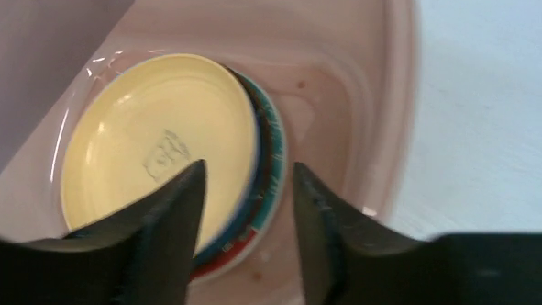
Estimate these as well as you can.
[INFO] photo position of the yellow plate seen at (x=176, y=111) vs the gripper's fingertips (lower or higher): Higher.
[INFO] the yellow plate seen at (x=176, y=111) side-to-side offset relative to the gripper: Left by 7.5 cm.
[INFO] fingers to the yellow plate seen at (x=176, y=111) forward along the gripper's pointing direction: 14.3 cm.
